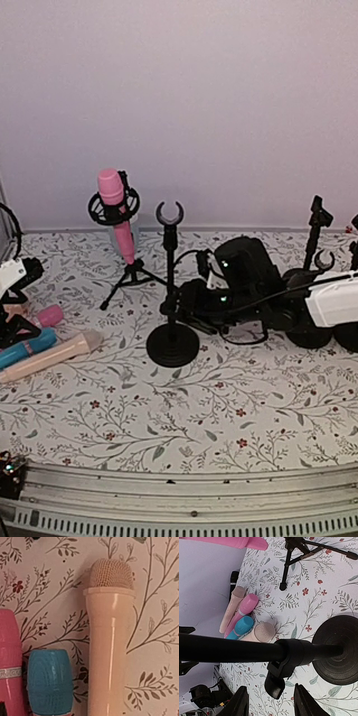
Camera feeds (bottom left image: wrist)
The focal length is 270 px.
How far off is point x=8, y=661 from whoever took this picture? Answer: 0.252 meters or so.
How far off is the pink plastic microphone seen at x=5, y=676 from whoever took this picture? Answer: 0.249 meters or so.
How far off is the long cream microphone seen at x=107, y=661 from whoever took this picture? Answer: 0.234 meters or so.
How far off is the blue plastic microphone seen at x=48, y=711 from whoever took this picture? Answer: 0.234 meters or so.
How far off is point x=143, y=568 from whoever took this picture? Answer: 0.271 meters or so.
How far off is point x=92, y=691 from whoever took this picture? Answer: 0.237 meters or so.
